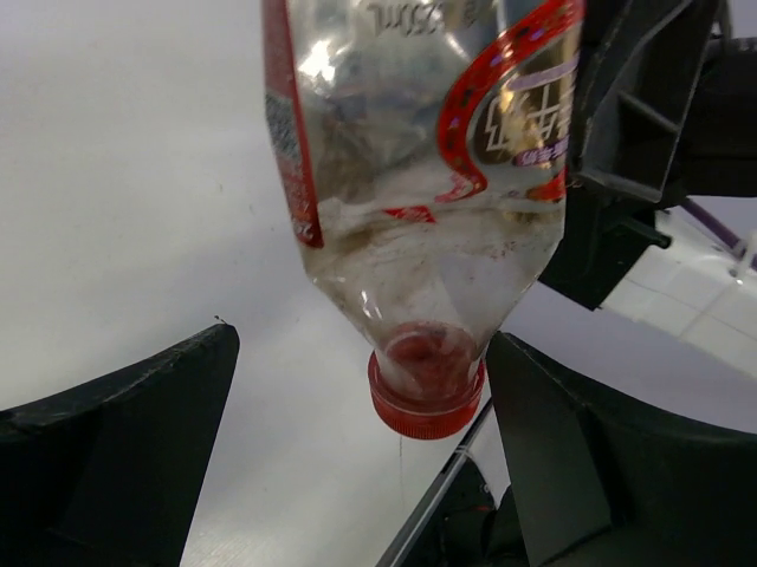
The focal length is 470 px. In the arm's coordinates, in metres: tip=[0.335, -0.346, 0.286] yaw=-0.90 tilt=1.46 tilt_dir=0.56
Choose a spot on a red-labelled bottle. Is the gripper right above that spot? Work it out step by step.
Red-labelled bottle: pixel (414, 177)
Spot straight below the gripper: (359, 339)
Error right in the picture ≈ -0.035 m (measured in the arm's xy plane; from this camera angle, the point appears right of the landing spot)
Error up in the picture ≈ 0.010 m
Picture right, in the arm's axes = (cos(yaw), sin(yaw)) = (cos(-0.90), sin(-0.90)) = (0.622, -0.783)
Picture up, in the arm's axes = (-sin(yaw), cos(yaw)) = (0.783, 0.622)
Move = error right × picture right + error up × picture up = -0.035 × (0.622, -0.783) + 0.010 × (0.783, 0.622) = (-0.014, 0.034) m
Target = tip + move = (0.335, -0.346) + (-0.014, 0.034) = (0.321, -0.312) m
Distance to move = √((-0.014)² + 0.034²) = 0.037 m
Lined up (within 0.02 m)? 0.037 ≥ 0.02, so no
